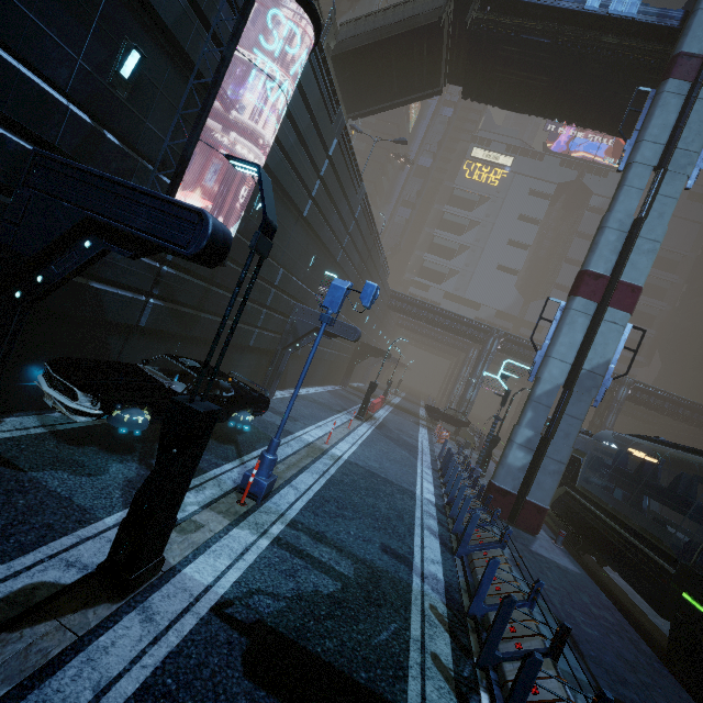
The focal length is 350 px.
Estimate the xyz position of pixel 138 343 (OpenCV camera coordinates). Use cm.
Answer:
(-579, -22, 958)

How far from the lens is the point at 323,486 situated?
10.0 m

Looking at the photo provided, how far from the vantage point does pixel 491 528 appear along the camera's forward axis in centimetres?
997

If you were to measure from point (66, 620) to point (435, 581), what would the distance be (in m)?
6.50

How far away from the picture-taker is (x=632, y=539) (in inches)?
415

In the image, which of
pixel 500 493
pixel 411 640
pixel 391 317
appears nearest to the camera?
pixel 411 640

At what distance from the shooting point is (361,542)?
312 inches

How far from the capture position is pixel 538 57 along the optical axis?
16.8 meters

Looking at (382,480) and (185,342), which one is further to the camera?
(382,480)

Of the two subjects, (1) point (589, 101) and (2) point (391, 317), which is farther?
(2) point (391, 317)

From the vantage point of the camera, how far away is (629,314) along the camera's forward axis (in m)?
13.2

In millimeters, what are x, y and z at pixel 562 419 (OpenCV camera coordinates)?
(8046, 2571, 13375)

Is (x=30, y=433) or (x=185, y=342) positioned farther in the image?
(x=185, y=342)

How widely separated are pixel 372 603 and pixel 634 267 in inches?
574

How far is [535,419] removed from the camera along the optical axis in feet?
44.5

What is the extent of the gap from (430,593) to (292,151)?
13.5m

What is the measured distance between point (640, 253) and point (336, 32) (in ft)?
58.6

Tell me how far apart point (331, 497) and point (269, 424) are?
4895 mm

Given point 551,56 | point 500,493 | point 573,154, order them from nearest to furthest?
point 500,493, point 551,56, point 573,154

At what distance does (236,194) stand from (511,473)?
45.6 feet

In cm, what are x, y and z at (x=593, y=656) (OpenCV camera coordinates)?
(500, 629, 726)

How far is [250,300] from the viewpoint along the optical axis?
14.0 meters

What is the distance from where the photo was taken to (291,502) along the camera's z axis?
8.35 metres
